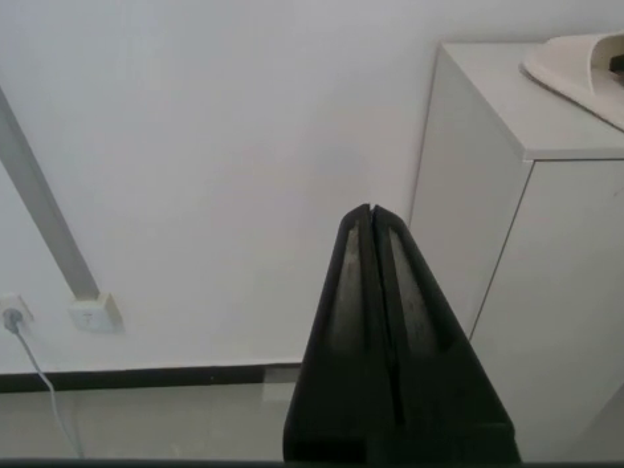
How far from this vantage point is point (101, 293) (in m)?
0.685

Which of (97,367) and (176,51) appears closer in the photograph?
(176,51)

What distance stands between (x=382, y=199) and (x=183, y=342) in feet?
1.454

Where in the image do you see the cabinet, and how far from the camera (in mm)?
[578,260], 353 mm

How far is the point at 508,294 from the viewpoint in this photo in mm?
374

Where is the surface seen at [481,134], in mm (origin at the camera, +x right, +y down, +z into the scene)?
(144, -85, 356)

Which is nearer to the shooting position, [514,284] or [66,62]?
[514,284]

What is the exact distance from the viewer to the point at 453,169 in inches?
16.92

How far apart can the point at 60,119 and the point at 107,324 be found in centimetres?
34.0

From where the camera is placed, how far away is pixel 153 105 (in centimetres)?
51.1

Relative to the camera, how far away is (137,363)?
80.0 centimetres

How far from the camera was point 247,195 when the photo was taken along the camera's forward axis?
591 millimetres

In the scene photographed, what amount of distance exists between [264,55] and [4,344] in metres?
0.665

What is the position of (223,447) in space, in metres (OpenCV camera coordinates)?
(-0.161, 0.386, 0.772)

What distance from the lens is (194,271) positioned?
66.8 centimetres

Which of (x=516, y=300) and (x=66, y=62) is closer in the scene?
(x=516, y=300)

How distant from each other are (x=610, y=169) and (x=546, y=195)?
47mm

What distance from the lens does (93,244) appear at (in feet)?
2.063
